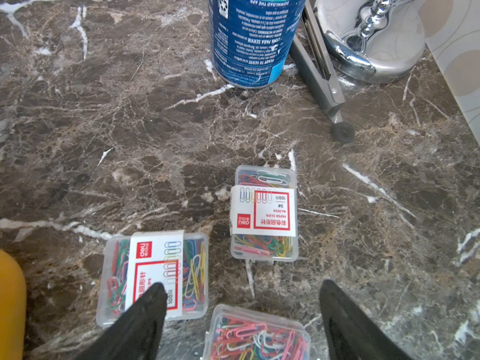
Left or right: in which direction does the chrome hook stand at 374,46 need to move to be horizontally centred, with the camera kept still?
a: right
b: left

b

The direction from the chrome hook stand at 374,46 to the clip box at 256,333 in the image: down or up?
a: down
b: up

a

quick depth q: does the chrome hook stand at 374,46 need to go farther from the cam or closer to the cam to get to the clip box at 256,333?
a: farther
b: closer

b

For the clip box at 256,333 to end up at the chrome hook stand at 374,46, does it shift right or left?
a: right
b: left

a

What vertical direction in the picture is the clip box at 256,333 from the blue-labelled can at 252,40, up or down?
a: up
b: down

b

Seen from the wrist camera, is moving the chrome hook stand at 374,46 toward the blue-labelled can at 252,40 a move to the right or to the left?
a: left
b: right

a

